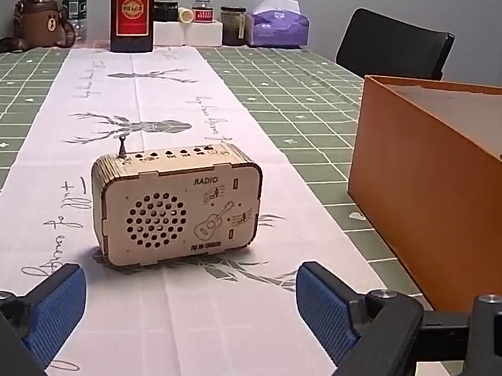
What does the wooden toy radio measure across?
(1) 22.7cm
(2) 13.3cm
(3) 4.6cm
(4) 7.8cm
Answer: (4)
how long is the thing, the wooden toy radio
(1) 106.8cm
(2) 11.9cm
(3) 24.8cm
(4) 51.5cm
Answer: (2)
Roughly how far is the purple tissue pack at column 279, row 20 from the brown bottle at column 131, row 0 in the actual scene?
(1) 20.2cm
(2) 38.6cm
Answer: (2)
